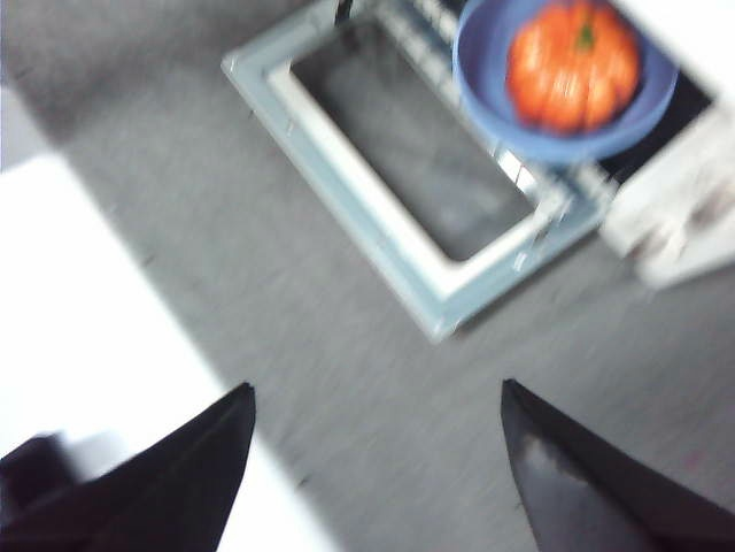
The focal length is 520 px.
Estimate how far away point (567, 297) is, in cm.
41.3
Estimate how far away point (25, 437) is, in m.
0.398
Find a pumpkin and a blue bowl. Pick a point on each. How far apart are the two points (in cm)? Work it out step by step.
Pumpkin: pixel (572, 77), depth ≈ 31.7 cm
Blue bowl: pixel (490, 23), depth ≈ 34.9 cm
Difference across the image ≈ 6.5 cm
Depth difference = 34.9 − 31.7 = 3.2 cm
Straight-line distance = √(difference across the image² + depth difference²) = √(6.5² + 3.2²) = 7.2 cm
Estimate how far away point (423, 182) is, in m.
0.439
